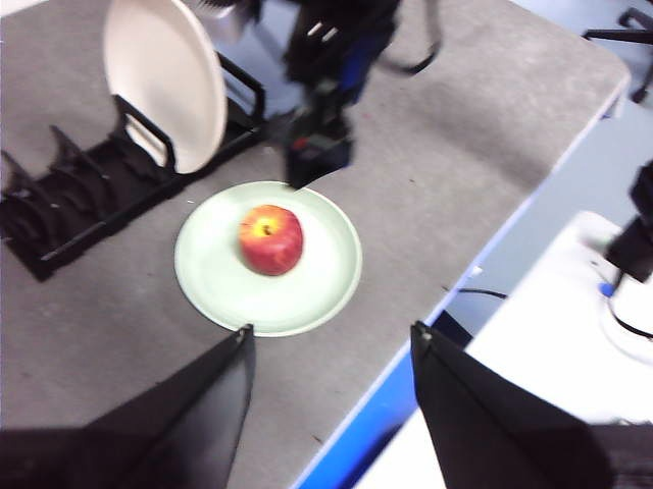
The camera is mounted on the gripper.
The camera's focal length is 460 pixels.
| tool tip to the apple | 35.5 centimeters |
| left or right from the gripper to the green plate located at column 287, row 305 | Left |
| the green plate depth along approach from the fingertips | 32.8 centimeters |
